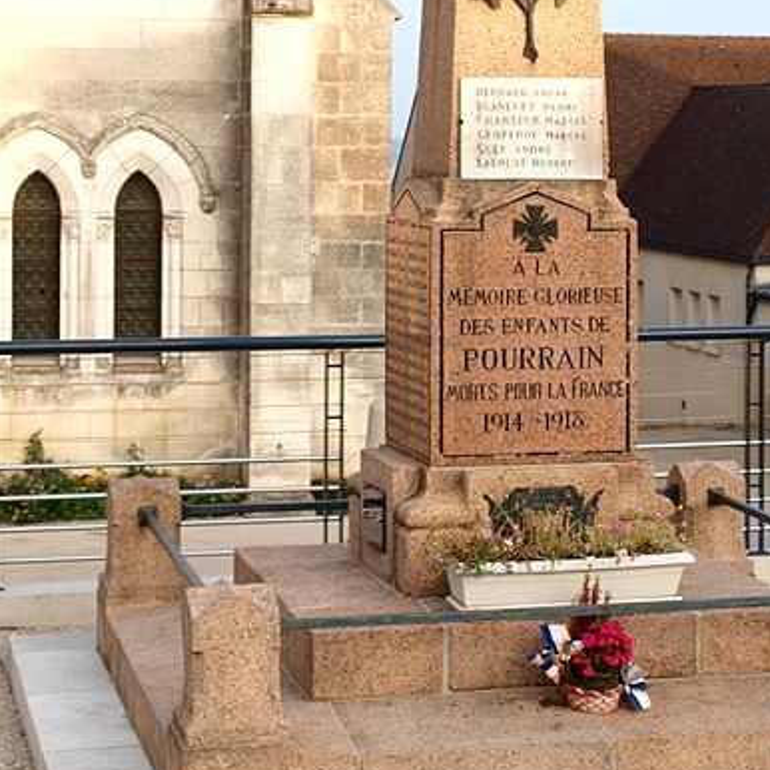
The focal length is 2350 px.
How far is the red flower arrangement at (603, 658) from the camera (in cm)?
805.5
